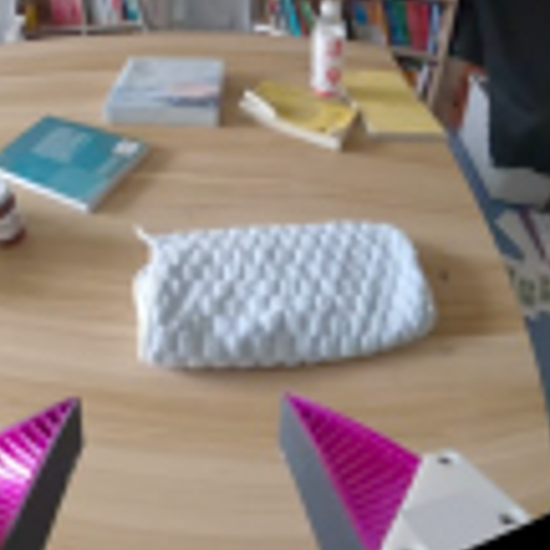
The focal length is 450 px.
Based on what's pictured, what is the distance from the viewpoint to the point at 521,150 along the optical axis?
1685 millimetres

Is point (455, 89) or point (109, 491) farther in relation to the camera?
point (455, 89)

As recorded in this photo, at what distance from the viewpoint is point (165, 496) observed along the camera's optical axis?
392 millimetres

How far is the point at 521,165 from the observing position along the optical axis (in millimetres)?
1741

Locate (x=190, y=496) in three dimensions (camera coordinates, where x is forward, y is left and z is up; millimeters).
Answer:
(396, 71, -220)

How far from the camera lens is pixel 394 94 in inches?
35.97

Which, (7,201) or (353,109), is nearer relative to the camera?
(7,201)

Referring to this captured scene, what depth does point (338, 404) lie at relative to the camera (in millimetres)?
480

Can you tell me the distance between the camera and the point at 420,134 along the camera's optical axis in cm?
82.9

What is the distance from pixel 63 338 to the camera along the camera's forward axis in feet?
1.584

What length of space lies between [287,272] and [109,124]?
47.8cm

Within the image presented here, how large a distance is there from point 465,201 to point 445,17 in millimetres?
1683

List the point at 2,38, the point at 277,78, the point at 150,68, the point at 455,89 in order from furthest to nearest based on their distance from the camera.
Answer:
the point at 455,89 > the point at 2,38 > the point at 277,78 > the point at 150,68

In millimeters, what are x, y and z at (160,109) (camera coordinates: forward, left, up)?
(749, 199, 300)

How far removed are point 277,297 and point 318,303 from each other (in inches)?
1.89

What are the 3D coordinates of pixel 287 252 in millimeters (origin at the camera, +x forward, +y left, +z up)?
(566, -17, 29)

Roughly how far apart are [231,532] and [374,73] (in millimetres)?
970

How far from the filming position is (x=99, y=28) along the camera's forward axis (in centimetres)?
184.8

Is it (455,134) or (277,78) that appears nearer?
(277,78)

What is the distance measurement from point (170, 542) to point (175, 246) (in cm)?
35.0

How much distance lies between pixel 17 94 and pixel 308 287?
2.639 feet

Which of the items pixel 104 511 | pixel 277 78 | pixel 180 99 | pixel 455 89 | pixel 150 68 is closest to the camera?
pixel 104 511

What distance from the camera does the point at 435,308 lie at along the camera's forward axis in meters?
0.533
